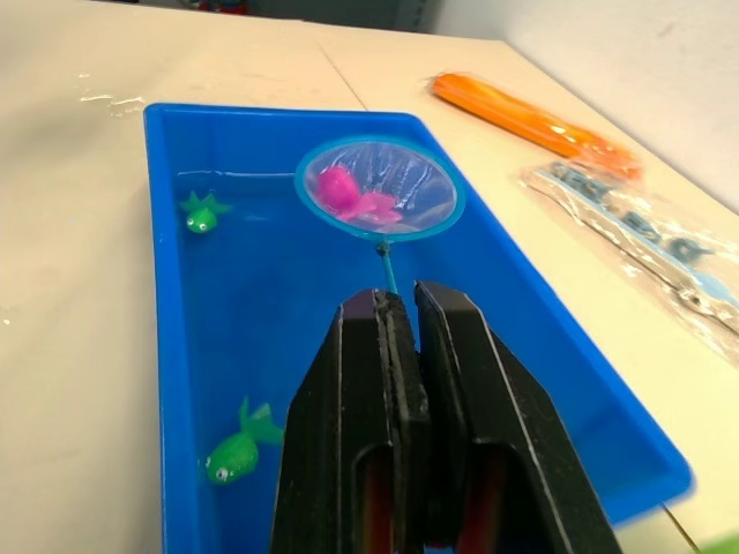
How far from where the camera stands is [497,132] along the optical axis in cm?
53.9

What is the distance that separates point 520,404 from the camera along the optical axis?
0.203 feet

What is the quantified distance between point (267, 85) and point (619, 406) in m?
0.452

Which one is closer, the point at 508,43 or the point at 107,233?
the point at 107,233

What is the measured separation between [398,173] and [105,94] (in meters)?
0.347

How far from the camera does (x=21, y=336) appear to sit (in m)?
0.227

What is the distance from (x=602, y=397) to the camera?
205 mm

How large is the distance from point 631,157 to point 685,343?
284 mm

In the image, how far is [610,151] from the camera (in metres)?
0.529

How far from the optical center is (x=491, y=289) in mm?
267

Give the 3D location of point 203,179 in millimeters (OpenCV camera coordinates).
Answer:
(-117, -66, 316)

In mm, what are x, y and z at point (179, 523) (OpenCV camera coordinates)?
(-56, 73, 131)

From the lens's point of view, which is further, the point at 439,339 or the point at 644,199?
the point at 644,199

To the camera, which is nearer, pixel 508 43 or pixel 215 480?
pixel 215 480

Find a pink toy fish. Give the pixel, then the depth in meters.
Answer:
(352, 194), 0.189 meters

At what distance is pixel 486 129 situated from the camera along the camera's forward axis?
0.534 m

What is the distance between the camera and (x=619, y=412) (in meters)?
0.198

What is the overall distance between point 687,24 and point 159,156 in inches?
25.36
